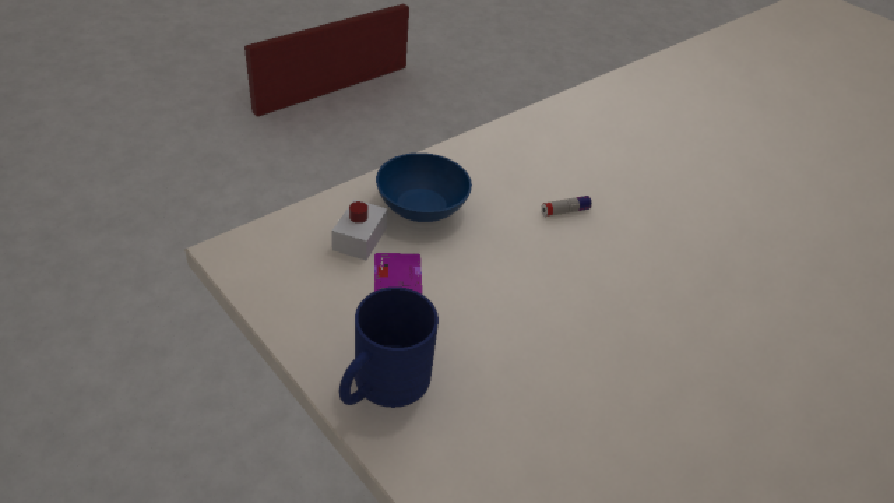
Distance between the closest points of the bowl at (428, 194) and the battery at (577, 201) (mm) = 99
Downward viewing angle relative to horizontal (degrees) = 43
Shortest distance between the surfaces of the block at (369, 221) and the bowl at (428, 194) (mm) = 5
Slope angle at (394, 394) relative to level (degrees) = 90
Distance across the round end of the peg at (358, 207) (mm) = 22
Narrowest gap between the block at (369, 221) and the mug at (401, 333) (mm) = 126
